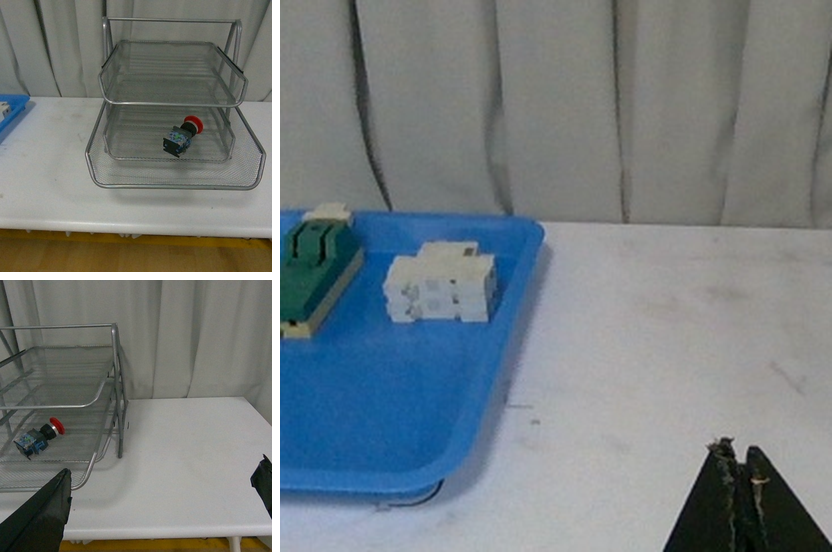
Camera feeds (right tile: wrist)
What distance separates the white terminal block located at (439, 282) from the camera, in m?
It's roughly 0.596 metres from the lens.

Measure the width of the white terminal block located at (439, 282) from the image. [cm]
Approximately 8.2 centimetres.

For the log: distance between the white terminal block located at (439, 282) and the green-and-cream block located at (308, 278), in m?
approx 0.105 metres

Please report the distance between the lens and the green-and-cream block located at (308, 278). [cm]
That's 60.6 centimetres.

